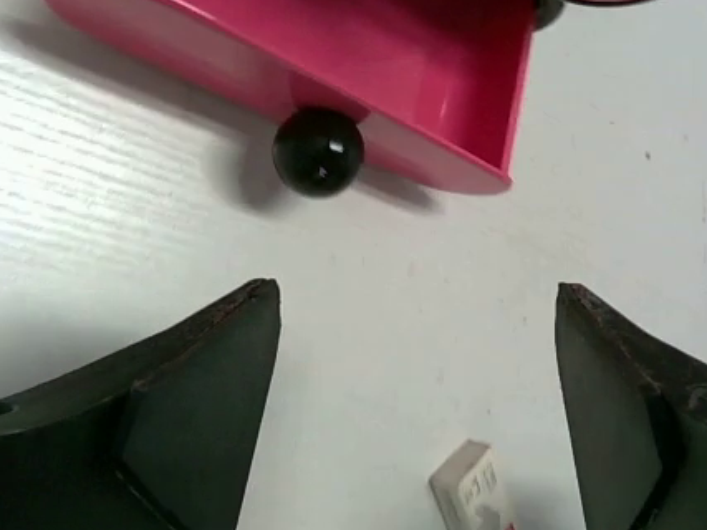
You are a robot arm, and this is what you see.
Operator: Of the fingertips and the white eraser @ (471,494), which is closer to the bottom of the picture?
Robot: The white eraser @ (471,494).
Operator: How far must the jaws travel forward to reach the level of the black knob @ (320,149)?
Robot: 71 millimetres.
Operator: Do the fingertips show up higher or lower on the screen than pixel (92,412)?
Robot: Higher.
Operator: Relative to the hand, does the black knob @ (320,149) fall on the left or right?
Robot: Left.
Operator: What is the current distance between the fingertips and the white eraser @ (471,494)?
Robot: 178 millimetres.
